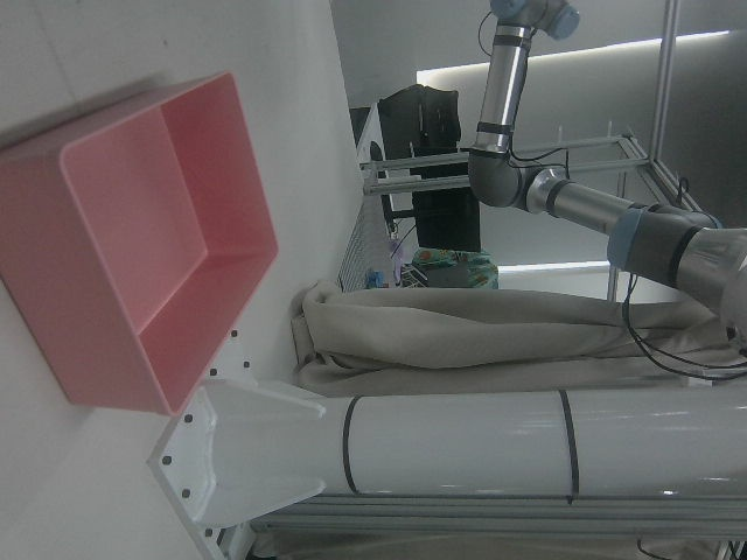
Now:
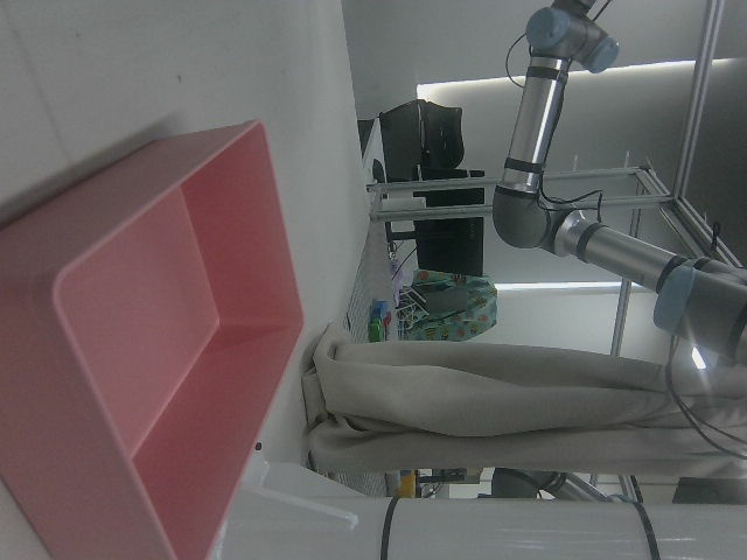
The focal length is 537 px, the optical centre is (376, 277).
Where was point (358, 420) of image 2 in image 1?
[343, 358]
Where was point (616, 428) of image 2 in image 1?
[576, 359]
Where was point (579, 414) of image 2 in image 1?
[541, 346]
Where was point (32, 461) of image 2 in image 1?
[50, 305]
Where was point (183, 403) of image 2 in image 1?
[175, 307]
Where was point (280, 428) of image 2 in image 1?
[270, 359]
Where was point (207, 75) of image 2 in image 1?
[190, 42]
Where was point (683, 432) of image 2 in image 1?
[636, 359]
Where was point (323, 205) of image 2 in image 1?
[311, 172]
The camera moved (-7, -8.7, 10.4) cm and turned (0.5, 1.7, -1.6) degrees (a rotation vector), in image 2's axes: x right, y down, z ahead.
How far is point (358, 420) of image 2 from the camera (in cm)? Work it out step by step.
Match in image 1: (343, 358)
Lens distortion: small
With the camera's turn undone = (343, 358) rotated by (-0.5, -1.7, 1.6) degrees = (325, 362)
Parallax in y = 362 − 420 = -58 px
Pixels from centre = 362 − 277 = 85 px
Depth = (focal length × move down − pixels from centre × move ahead) / parallax = (537 × (-8.7) − 85 × 10.4) / (-58) = (-4671.9 − 884) / (-58) = -5555.9 / (-58) = 95.8 cm
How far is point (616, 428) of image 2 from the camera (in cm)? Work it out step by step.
Match in image 1: (576, 359)
Lens distortion: small
With the camera's turn undone = (576, 359) rotated by (-0.5, -1.7, 1.6) degrees = (556, 368)
Parallax in x = 556 − 616 = -60 px
Pixels from centre = 556 − 376 = 180 px
Depth = (focal length × move right − pixels from centre × move ahead) / parallax = (537 × (-7) − 180 × 10.4) / (-60) = (-3759 − 1872) / (-60) = -5631 / (-60) = 93.8 cm
